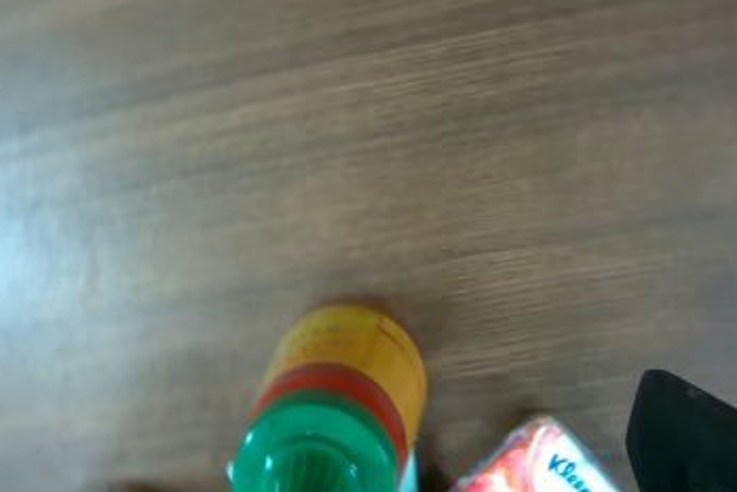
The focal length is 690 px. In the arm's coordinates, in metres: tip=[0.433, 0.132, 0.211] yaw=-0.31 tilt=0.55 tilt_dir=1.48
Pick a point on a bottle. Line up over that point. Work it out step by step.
Bottle: at (332, 436)
Spot straight below the gripper: (366, 280)
Offset right in the picture ≈ -0.002 m
Offset up in the picture ≈ -0.026 m
Picture right, in the arm's axes = (cos(yaw), sin(yaw)) = (cos(-0.31), sin(-0.31)) = (0.952, -0.305)
Picture up, in the arm's axes = (-sin(yaw), cos(yaw)) = (0.305, 0.952)
Move = offset right · picture right + offset up · picture up = -0.002 · (0.952, -0.305) + (-0.026) · (0.305, 0.952) = (-0.010, -0.024) m
Target = tip + move = (0.433, 0.132) + (-0.010, -0.024) = (0.423, 0.108) m
Length of the move = √((-0.010)² + (-0.024)²) = 0.026 m
Lined up to begin with (within 0.02 m)? 0.026 ≥ 0.02, so no
